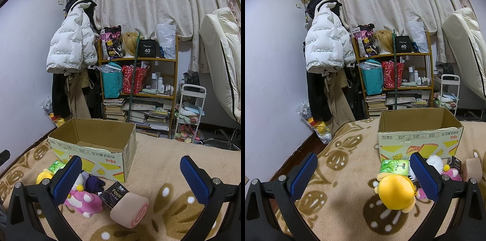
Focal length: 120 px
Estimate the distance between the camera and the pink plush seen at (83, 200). 0.20 metres
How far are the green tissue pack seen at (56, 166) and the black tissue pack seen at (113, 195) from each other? 0.20 metres
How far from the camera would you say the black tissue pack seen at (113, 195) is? 0.24 metres
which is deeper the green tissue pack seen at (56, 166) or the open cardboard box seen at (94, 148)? The green tissue pack
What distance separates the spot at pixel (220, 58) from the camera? 0.42 metres
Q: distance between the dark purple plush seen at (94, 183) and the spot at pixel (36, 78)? 1.23 metres
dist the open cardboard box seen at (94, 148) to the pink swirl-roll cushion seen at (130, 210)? 0.16 metres
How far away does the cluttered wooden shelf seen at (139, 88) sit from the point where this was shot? 1.01 metres
